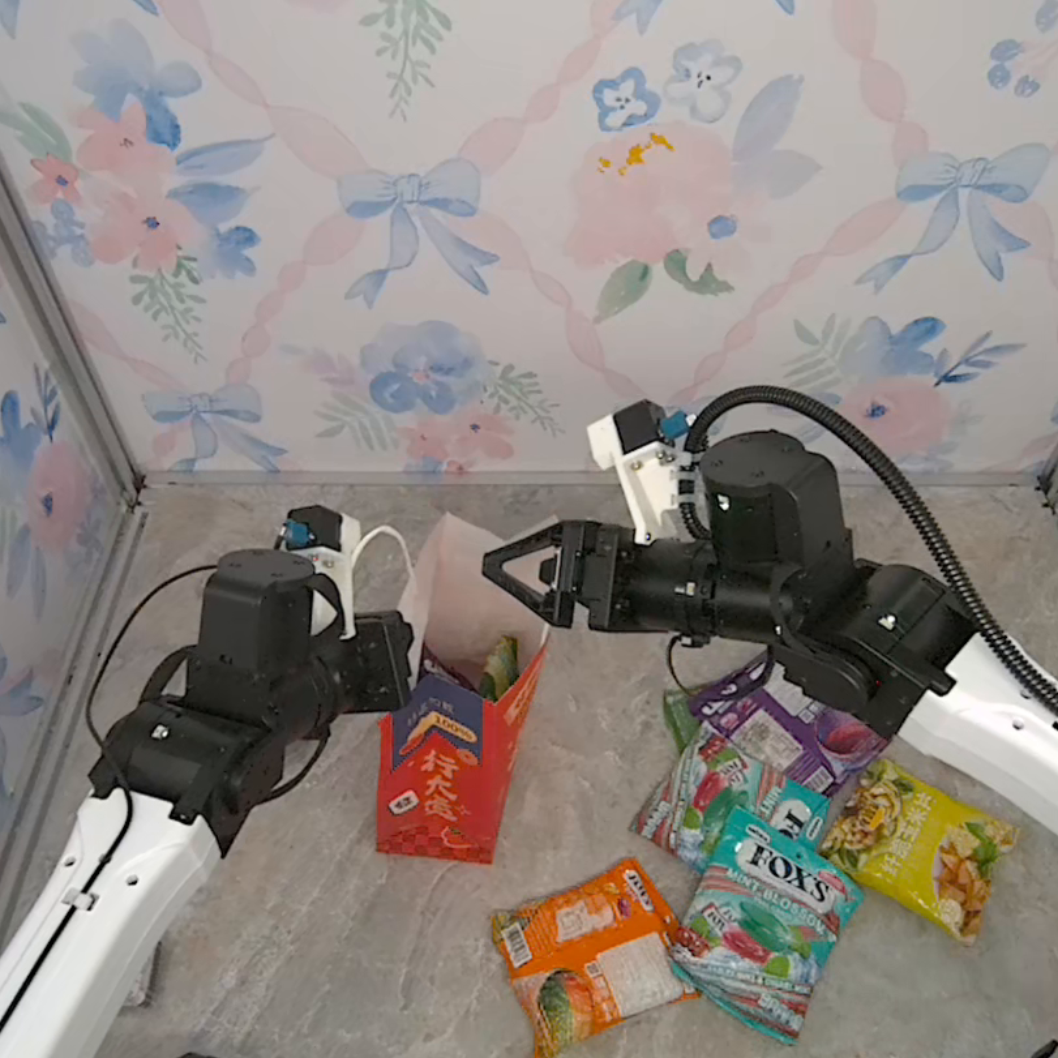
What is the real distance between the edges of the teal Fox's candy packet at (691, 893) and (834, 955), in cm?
13.2
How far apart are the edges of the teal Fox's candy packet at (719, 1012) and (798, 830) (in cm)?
17.8
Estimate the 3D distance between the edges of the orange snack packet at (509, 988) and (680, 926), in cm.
16.0
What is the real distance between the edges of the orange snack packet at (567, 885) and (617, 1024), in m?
0.120
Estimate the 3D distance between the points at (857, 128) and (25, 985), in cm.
95.6
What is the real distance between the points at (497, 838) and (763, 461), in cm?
53.8
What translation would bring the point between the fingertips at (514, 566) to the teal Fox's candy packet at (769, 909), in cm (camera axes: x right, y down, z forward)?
21.8, 29.8, 18.0
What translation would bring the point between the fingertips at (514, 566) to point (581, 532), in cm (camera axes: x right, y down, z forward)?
4.2, -1.9, -8.9
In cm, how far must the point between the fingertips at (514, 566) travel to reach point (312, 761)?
19.3
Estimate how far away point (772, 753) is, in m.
0.955
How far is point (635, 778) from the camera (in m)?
0.971
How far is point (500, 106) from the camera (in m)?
0.922
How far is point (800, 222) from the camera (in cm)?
100.3
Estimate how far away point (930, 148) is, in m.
0.950
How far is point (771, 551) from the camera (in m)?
0.526
